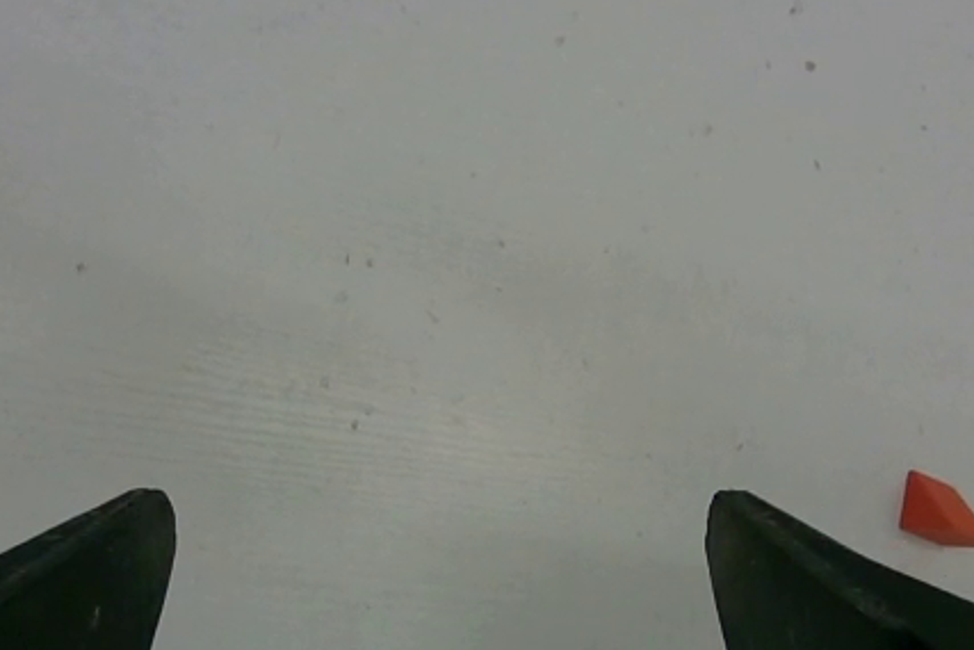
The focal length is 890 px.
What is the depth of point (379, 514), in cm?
31.2
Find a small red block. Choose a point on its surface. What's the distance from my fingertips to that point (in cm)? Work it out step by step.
Where the fingertips would meet: pixel (430, 553), depth ≈ 14.8 cm
Small red block: pixel (934, 512), depth ≈ 39.2 cm
Ahead = object depth - fingertip depth = 39.2 - 14.8 = 24.4 cm
Right of the fingertips ≈ 21.0 cm
Down from the fingertips ≈ 2.3 cm
Total distance = √(ahead² + right² + down²) = √(24.4² + 21.0² + 2.3²) = 32.3 cm
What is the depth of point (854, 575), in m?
0.101
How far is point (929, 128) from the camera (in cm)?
43.7
